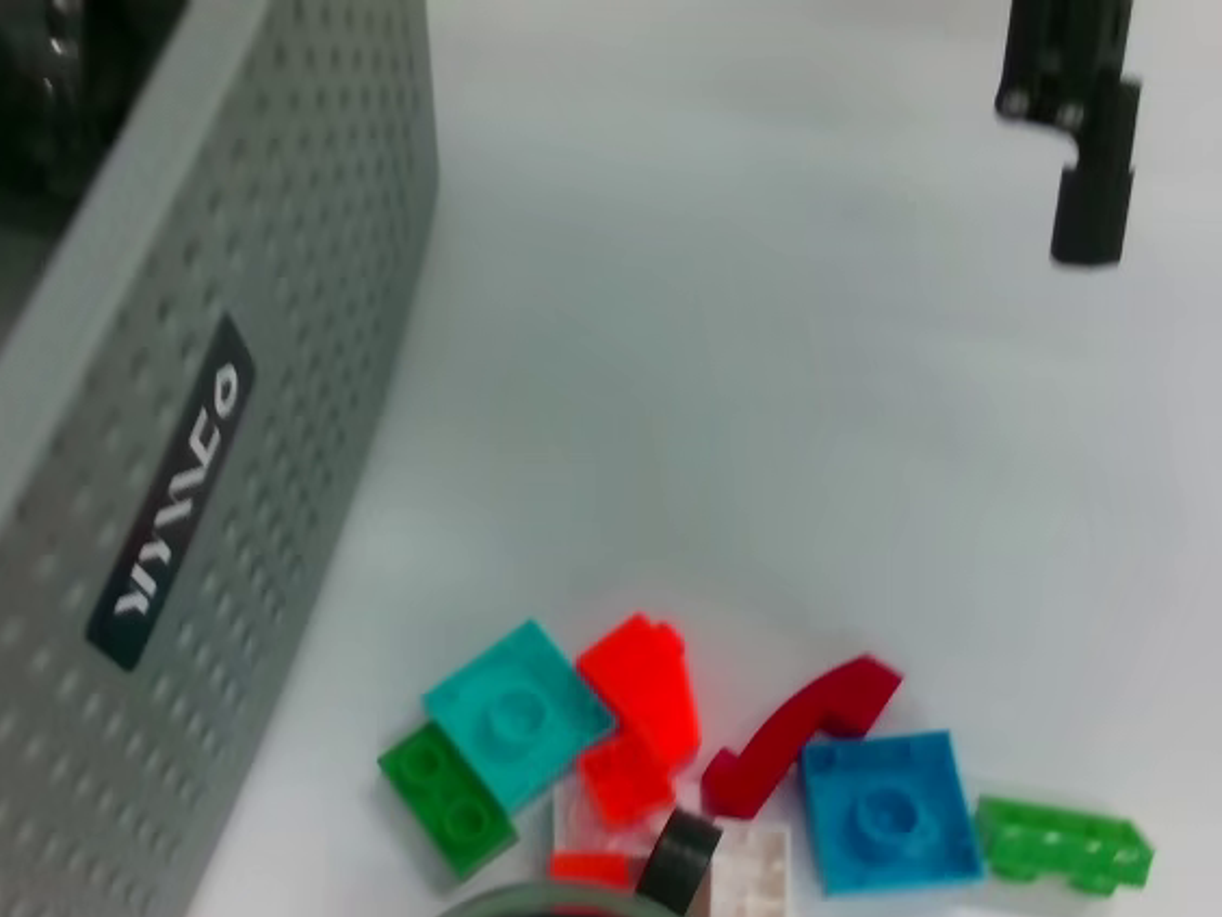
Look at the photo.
real distance the green block @ <425, 768> to the teal block @ <516, 709> = 1 in
the teal block @ <516, 709> distance from lens = 11 in
